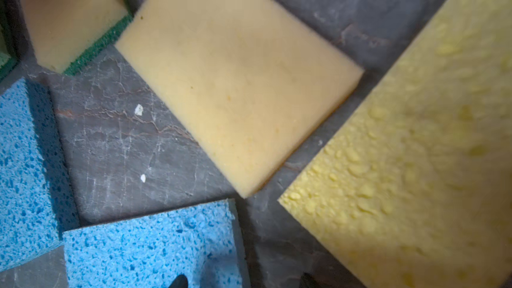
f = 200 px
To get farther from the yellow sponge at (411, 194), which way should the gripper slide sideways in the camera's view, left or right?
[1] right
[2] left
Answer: [2] left
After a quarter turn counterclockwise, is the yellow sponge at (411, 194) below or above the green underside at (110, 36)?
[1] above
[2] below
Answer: [1] above
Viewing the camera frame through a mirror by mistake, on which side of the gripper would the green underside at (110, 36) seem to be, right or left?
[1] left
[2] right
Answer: [2] right
